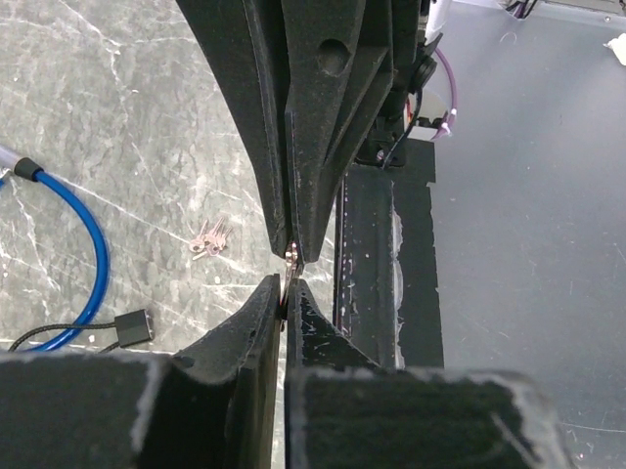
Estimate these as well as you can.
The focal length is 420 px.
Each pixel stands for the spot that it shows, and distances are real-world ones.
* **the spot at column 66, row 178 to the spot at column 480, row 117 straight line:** 0.571 m
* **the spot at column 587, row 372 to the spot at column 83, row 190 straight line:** 0.635 m
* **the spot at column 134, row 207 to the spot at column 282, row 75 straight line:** 0.433 m
